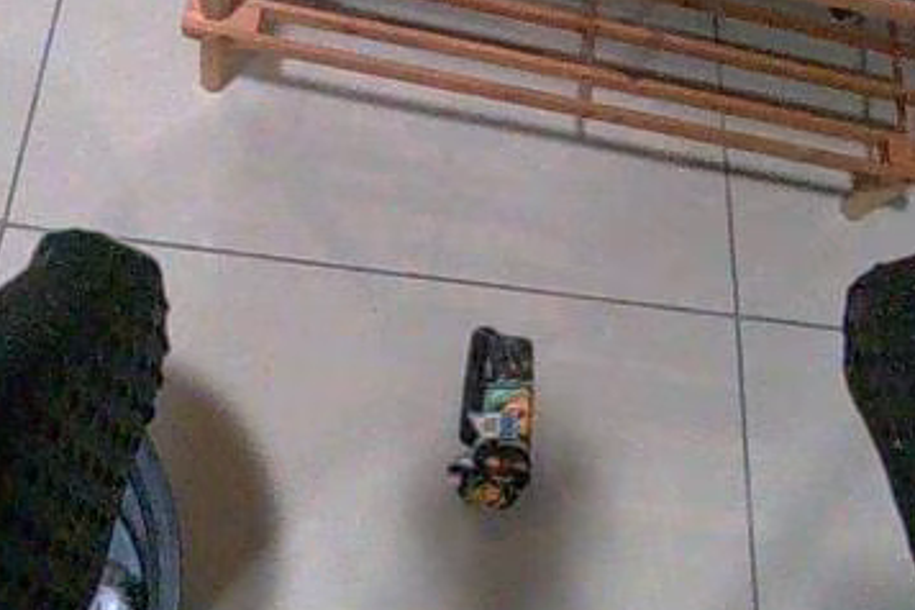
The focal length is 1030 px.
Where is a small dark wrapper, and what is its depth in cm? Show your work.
Pixel: (498, 393)
Endpoints: (484, 505), (512, 336)
Span in pixels = √((512 − 484)² + (505 − 336)²) = 171 px
Real span ≈ 11.5 cm
Depth = focal length × real span ÷ span in pixels = 1030 × 11.5 ÷ 171 = 69.3 cm
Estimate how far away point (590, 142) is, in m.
0.820
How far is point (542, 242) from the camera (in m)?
0.777
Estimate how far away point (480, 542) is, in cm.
68.1
